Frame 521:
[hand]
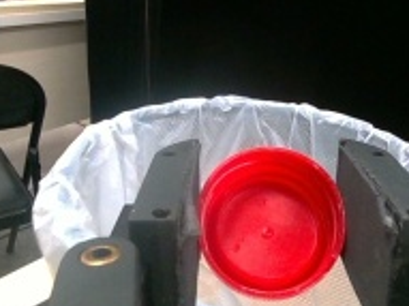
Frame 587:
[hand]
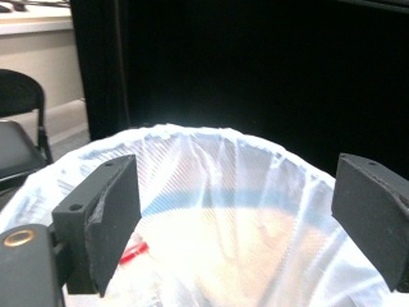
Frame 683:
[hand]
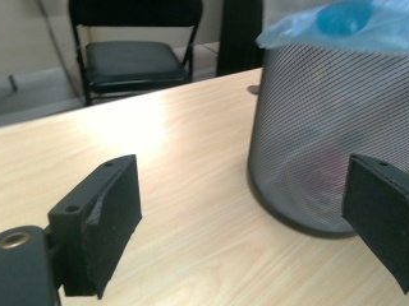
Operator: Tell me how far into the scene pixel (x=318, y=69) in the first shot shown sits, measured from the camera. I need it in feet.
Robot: 4.6 feet.
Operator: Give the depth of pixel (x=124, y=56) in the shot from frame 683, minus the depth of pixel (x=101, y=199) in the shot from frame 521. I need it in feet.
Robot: 3.0 feet.
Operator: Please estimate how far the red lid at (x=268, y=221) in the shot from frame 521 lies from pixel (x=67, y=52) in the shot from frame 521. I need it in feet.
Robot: 6.1 feet.
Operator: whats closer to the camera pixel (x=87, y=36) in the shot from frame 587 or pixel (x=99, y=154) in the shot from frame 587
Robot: Pixel (x=99, y=154) in the shot from frame 587.
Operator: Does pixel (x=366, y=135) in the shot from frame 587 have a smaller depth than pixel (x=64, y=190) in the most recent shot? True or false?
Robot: False.
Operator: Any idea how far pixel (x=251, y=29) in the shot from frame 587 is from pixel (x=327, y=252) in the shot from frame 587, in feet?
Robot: 3.7 feet.
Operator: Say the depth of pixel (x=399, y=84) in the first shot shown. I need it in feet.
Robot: 4.1 feet.
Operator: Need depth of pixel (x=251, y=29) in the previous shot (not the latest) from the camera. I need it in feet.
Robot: 3.8 feet.
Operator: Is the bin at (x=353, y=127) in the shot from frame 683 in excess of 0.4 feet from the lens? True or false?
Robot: True.
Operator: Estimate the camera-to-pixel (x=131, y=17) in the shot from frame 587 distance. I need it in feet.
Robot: 4.8 feet.
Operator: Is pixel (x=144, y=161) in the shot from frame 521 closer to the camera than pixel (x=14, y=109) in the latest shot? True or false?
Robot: True.
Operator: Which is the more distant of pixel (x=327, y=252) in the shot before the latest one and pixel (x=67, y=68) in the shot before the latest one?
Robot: Pixel (x=67, y=68) in the shot before the latest one.
